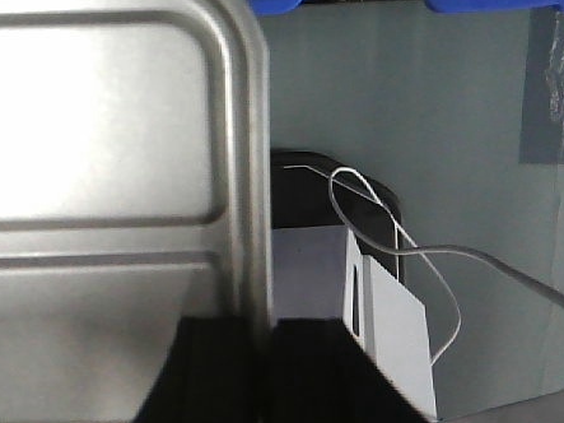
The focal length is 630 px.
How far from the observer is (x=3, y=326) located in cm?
13.1

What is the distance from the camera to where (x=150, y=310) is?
0.422 feet

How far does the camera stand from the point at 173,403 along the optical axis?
0.297 ft

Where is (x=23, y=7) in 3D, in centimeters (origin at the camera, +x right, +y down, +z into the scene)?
(-4.6, -3.6, 11.0)

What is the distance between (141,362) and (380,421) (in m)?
0.06

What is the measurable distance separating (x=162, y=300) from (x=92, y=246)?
0.02 metres

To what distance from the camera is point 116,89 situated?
0.377ft

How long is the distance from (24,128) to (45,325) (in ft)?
0.14

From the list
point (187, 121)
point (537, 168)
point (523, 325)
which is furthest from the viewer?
point (523, 325)

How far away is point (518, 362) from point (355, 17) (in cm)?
80.8

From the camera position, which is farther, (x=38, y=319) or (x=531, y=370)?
(x=531, y=370)

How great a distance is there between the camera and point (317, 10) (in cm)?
106.2

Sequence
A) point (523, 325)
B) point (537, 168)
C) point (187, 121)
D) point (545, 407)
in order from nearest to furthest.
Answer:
point (187, 121)
point (545, 407)
point (537, 168)
point (523, 325)

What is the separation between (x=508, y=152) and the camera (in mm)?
944

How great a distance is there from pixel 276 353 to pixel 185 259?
3.0cm

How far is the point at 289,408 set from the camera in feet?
0.30

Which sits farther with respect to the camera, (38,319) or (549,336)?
(549,336)

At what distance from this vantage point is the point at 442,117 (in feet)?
3.01

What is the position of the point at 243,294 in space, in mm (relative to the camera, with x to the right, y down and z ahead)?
(-8, 16, 124)

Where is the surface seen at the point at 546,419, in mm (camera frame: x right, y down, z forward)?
(150, 118, 373)

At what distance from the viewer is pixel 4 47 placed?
0.11 m

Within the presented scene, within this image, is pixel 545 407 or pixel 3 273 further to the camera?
pixel 545 407

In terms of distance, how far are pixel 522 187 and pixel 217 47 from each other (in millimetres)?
919
